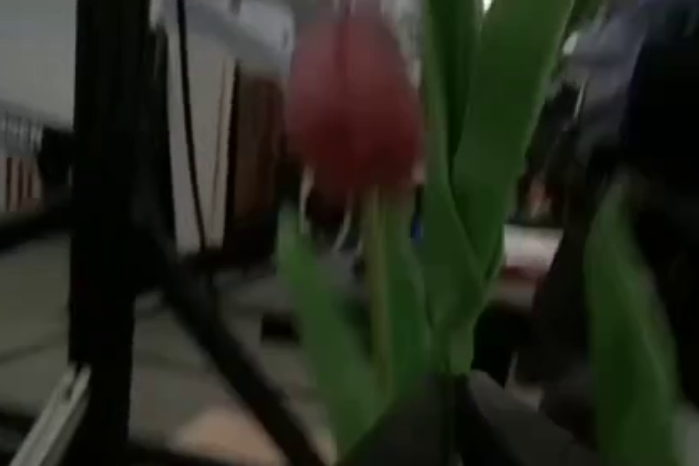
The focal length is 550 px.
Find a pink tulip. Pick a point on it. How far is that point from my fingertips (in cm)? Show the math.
Where the fingertips would meet: pixel (454, 393), depth ~ 10.9 cm
Pink tulip: pixel (354, 123), depth ~ 12.0 cm
Ahead = object depth - fingertip depth = 12.0 - 10.9 = 1.1 cm
Right of the fingertips ~ -2.1 cm
Down from the fingertips ~ -5.8 cm
Total distance = sqrt(ahead**2 + right**2 + down**2) = sqrt(1.1**2 + (-2.1)**2 + (-5.8)**2) = 6.3 cm
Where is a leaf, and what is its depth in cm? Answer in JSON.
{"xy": [351, 396], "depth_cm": 12.1}
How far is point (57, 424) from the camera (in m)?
0.39
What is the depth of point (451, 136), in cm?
11.7
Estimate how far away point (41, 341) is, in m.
2.84
